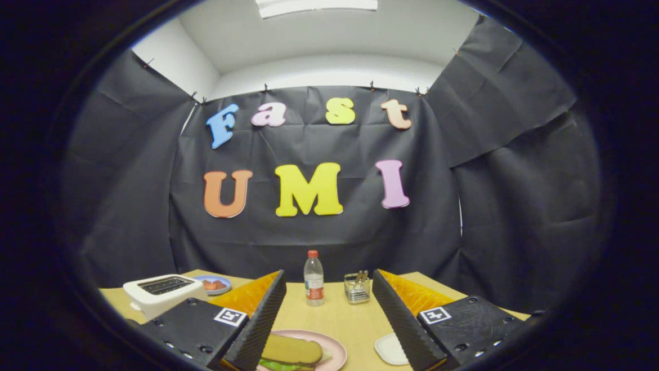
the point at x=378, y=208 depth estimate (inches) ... 37.4
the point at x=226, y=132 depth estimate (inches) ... 40.1
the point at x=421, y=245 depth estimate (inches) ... 35.1
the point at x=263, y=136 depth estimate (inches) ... 40.7
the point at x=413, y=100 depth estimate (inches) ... 44.0
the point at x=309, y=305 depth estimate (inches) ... 18.2
